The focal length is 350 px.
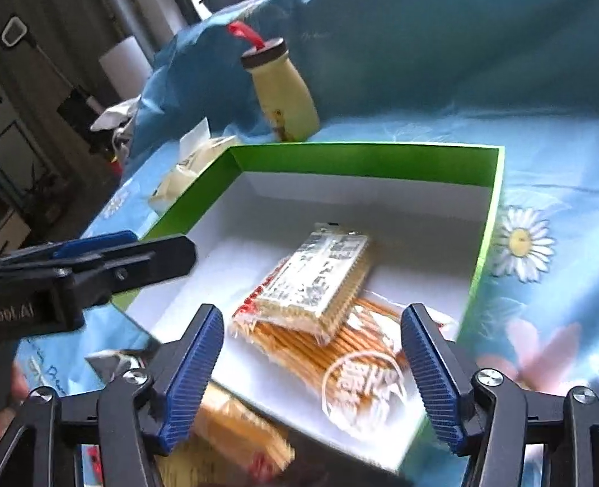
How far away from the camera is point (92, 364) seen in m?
0.221

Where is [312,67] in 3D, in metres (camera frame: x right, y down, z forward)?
(0.018, -0.264, 0.472)

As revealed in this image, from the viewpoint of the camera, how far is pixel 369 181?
0.934ft

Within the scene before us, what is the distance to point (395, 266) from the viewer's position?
25.7cm

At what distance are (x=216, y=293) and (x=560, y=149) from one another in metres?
0.357

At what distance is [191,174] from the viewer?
0.385 m

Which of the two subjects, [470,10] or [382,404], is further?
[470,10]

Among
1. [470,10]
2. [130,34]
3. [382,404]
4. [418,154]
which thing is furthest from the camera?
[130,34]

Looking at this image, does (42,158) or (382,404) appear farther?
(42,158)

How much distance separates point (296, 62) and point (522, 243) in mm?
422

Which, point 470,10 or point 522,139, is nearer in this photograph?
point 522,139

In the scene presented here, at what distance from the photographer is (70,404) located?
6.6 cm

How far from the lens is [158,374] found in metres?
0.079

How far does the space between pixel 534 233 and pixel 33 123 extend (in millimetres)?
2675

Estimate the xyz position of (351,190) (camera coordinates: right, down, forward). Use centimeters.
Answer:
(4.6, -4.7, 30.6)

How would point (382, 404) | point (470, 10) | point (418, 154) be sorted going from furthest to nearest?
point (470, 10) → point (418, 154) → point (382, 404)

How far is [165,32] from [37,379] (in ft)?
4.353

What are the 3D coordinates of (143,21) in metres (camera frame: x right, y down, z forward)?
(-0.649, -0.884, 1.086)

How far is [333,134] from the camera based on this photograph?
0.433 metres

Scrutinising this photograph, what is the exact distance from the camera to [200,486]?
0.173 metres

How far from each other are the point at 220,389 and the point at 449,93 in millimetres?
401

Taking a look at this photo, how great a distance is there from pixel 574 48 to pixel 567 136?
0.440ft

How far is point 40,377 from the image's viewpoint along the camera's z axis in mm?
321
